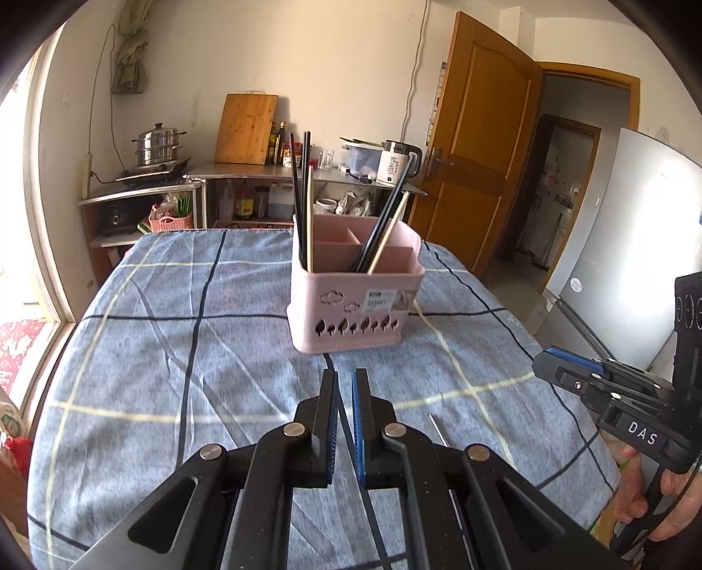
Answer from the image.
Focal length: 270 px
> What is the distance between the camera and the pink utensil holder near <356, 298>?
295 millimetres.
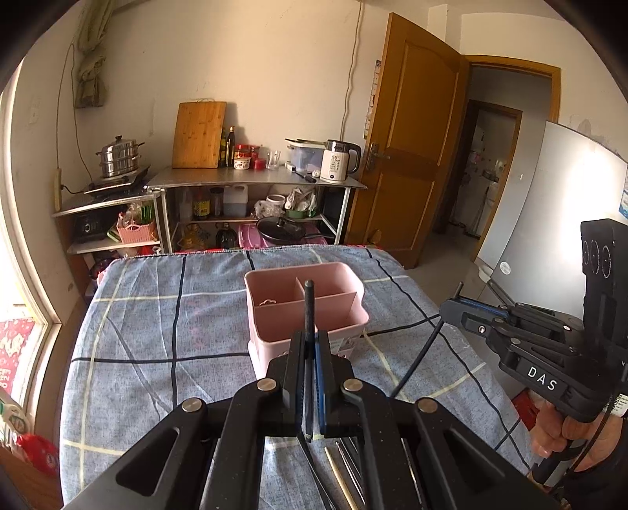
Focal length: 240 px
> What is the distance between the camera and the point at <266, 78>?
1133 millimetres.
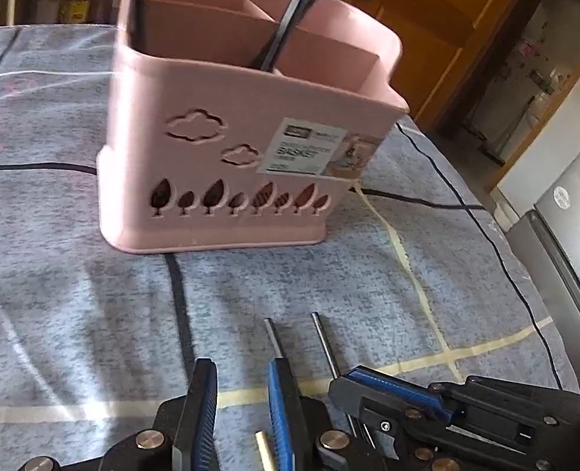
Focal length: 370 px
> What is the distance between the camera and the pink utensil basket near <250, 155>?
171 millimetres.
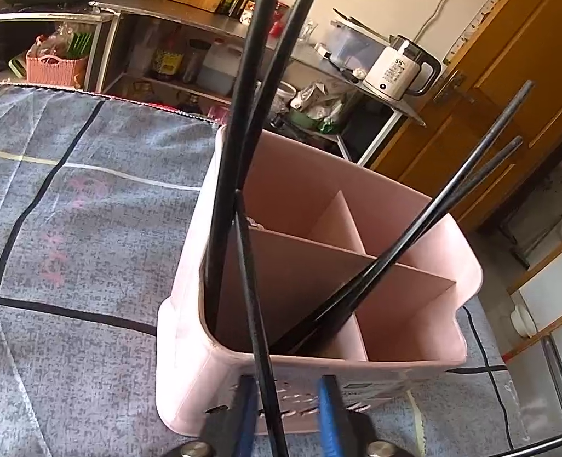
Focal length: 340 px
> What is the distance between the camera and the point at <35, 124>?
289 millimetres.
